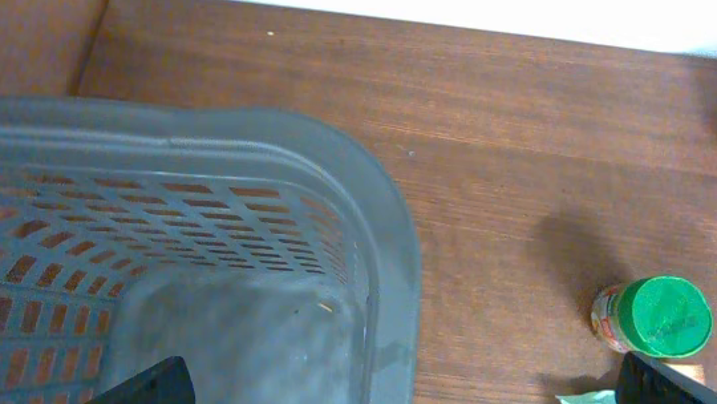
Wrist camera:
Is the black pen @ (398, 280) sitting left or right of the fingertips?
Not visible
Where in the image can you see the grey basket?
(379, 214)
